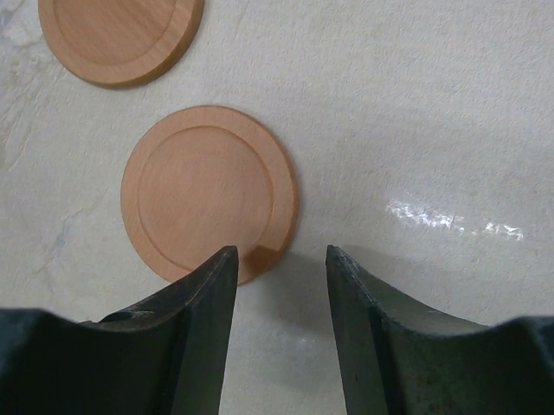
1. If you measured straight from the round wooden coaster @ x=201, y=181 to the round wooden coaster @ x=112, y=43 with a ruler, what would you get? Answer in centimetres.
8.4 centimeters.
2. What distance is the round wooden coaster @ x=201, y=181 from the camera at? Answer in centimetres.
16.6 centimeters.
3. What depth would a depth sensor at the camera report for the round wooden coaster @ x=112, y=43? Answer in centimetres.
17.0 centimeters.
